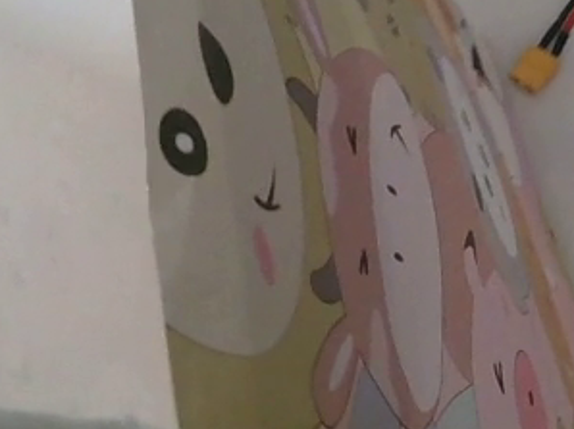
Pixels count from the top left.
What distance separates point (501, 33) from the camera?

Around 31.9 centimetres

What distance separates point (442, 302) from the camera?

Around 12.1 centimetres

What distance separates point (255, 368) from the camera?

Around 7.0 centimetres

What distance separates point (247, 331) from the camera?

Around 7.1 centimetres

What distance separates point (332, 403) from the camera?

Around 8.0 centimetres

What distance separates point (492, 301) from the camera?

Around 14.9 centimetres

